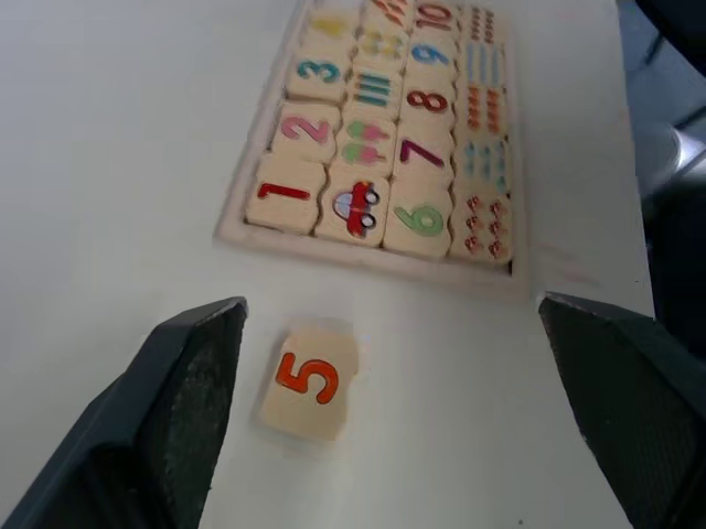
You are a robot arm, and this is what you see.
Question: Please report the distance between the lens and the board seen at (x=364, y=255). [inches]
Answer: around 6.9 in

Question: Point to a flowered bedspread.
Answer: no flowered bedspread in this image

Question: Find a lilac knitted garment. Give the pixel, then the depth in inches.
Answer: no lilac knitted garment visible

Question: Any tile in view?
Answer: yes

